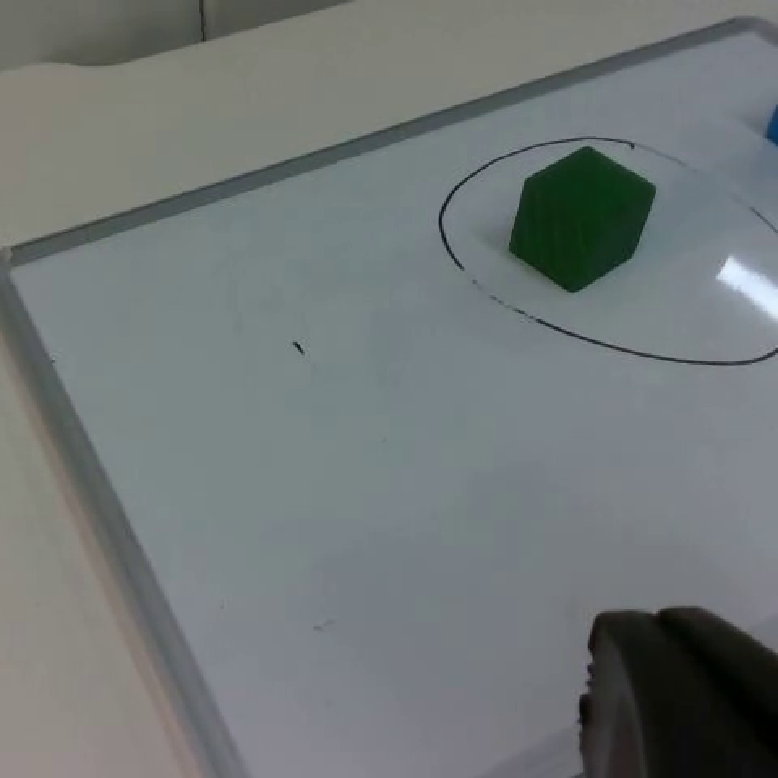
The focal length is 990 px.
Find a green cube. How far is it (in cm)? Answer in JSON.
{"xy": [582, 216], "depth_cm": 52.1}
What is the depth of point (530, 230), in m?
0.55
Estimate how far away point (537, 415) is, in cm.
49.4
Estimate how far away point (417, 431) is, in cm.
48.9
